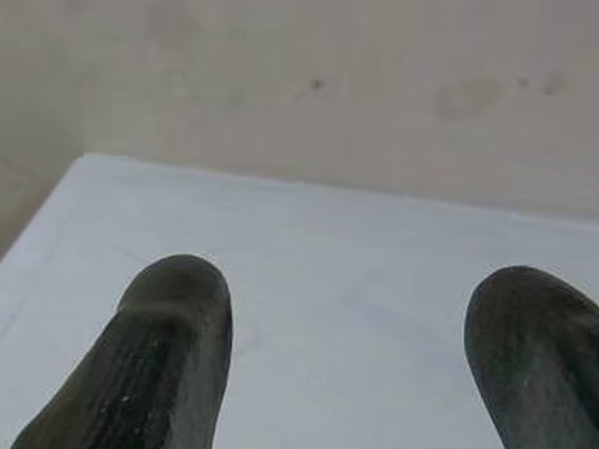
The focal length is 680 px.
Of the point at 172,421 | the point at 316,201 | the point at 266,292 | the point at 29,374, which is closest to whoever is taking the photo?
the point at 172,421

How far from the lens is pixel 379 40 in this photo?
2.769ft

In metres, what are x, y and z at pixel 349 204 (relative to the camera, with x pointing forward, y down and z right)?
(0.807, -0.024, 0.059)

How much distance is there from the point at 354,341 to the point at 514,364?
0.358 meters

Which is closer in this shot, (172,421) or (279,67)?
(172,421)

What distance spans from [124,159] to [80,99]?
90mm

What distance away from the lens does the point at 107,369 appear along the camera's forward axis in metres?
0.068

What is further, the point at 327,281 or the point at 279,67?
the point at 279,67

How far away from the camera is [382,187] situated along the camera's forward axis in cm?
89.0

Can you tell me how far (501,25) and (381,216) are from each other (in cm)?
29.6

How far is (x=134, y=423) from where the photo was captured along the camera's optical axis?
61 mm

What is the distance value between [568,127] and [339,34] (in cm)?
33.0

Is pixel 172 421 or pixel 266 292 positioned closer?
pixel 172 421

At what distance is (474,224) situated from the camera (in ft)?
2.662

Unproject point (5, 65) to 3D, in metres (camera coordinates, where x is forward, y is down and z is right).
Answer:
(0.810, -0.190, -0.352)

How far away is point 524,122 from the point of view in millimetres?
888

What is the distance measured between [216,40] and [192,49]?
0.030 metres

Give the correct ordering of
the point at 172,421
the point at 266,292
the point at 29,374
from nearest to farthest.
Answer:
the point at 172,421 < the point at 29,374 < the point at 266,292

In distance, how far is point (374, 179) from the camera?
34.93 inches

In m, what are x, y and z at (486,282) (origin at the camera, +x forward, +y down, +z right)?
(0.104, 0.009, 0.029)

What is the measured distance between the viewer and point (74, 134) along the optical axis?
838 mm

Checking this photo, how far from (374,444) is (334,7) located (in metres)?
0.620

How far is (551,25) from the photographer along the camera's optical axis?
85.8 centimetres
